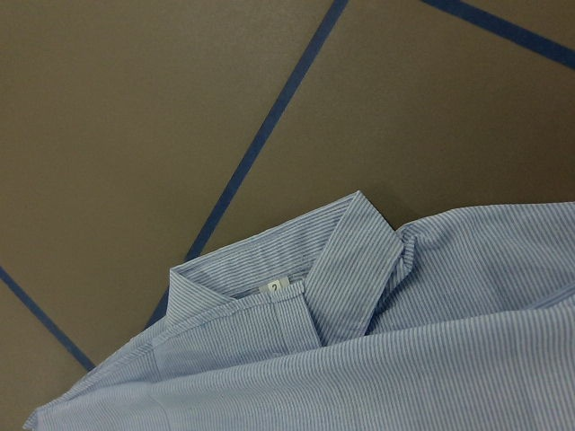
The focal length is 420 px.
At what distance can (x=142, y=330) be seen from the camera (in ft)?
1.140

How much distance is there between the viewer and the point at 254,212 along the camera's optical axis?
1.031 ft

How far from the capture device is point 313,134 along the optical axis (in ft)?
0.988

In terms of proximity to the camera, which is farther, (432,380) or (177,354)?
(177,354)

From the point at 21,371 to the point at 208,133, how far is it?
299 millimetres

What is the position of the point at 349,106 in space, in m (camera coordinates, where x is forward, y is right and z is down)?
(0.292, 0.043, -0.076)

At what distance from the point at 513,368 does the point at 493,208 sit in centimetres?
9.4

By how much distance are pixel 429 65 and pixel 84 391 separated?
373 mm

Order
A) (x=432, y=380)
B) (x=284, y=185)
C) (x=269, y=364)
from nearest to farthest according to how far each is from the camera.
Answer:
(x=432, y=380), (x=269, y=364), (x=284, y=185)

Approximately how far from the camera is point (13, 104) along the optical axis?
0.421 meters

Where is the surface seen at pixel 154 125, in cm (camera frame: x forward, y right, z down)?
(35.2, -11.4, -7.5)

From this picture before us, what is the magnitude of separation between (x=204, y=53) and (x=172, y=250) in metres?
0.163

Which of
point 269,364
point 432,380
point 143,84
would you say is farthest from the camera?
point 143,84

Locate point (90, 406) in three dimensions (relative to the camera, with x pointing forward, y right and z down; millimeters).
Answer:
(351, -168, 163)

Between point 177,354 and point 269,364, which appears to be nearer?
point 269,364

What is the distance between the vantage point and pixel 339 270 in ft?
0.920

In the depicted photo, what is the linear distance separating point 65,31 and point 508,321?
44.4 centimetres

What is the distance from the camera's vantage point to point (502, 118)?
10.10 inches

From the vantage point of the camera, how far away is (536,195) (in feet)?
0.817

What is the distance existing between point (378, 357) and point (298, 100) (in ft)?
0.613

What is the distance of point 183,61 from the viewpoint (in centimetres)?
34.4

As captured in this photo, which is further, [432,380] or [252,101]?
[252,101]

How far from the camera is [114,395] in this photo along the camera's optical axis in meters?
0.340
